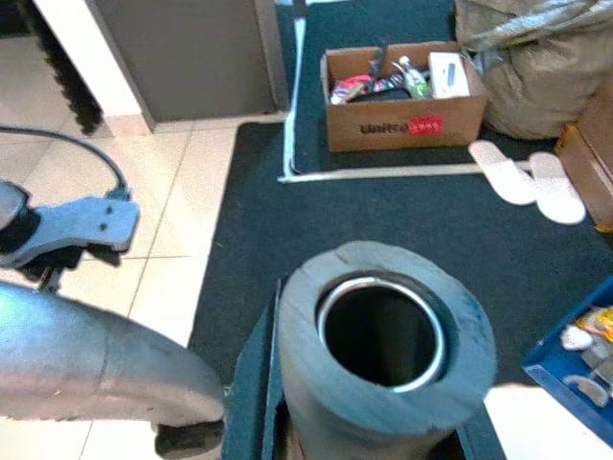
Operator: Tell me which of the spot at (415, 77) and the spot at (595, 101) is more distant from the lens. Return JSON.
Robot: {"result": "spot at (415, 77)"}
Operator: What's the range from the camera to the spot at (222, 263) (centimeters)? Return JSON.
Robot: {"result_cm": 105.6}
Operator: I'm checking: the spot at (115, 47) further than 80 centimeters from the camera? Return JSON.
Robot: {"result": true}
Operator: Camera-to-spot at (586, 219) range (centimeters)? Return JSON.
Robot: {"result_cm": 98.9}
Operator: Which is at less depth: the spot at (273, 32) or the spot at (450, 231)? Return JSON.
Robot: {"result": "spot at (450, 231)"}
